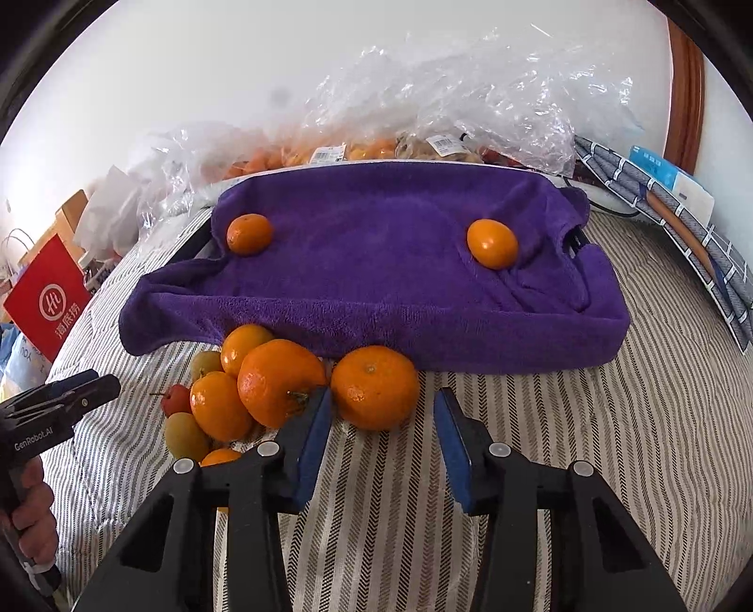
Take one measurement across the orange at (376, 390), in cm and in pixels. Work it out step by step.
Actual size ≈ 3.7 cm
Edges: (364, 347), (388, 428)
Apparent size = sqrt((388 - 364)^2 + (428 - 347)^2) = 84 px
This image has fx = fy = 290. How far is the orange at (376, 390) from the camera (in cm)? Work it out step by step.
Distance from the camera = focal length * actual size / apparent size = 290 * 3.7 / 84 = 12.8 cm
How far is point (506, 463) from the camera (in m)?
0.066
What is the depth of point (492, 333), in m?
0.126
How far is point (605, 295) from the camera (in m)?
0.135
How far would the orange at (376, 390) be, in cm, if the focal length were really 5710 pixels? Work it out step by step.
Distance from the camera = focal length * actual size / apparent size = 5710 * 3.7 / 84 = 251.5 cm
